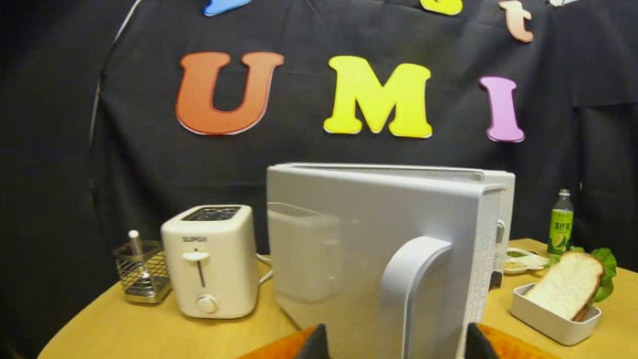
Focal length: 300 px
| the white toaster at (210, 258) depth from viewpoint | 372 millimeters. |
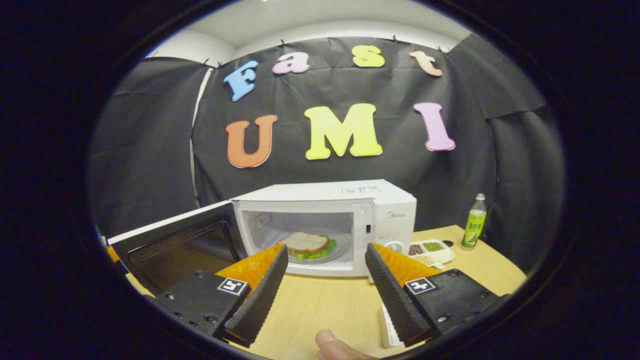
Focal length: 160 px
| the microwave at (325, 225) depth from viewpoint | 630 millimeters. |
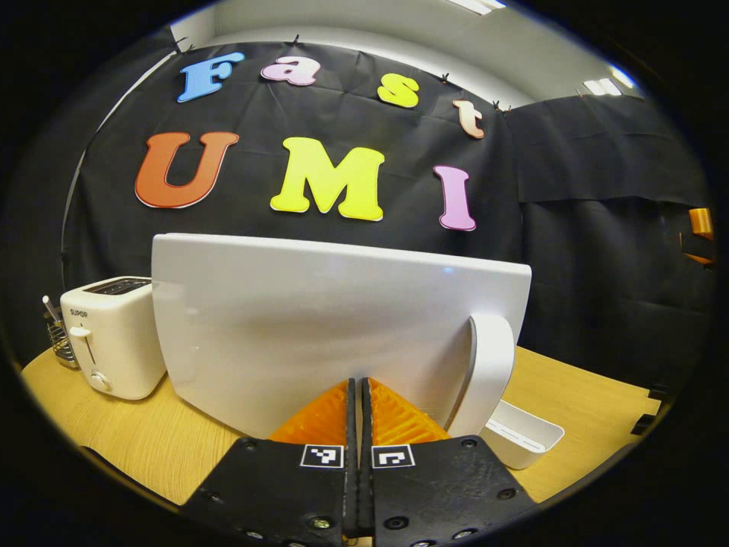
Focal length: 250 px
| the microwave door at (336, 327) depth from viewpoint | 136 millimeters. |
